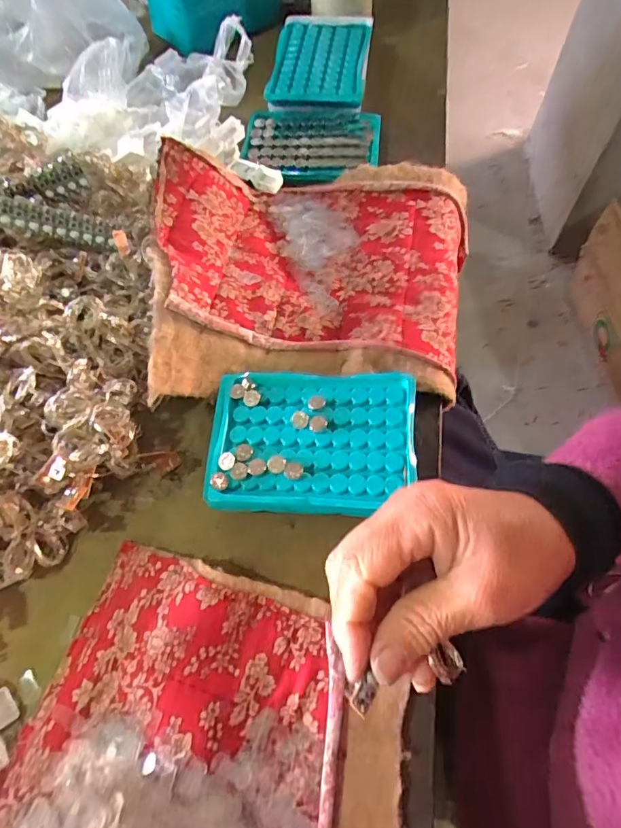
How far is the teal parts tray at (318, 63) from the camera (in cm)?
54.2
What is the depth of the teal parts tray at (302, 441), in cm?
33.9
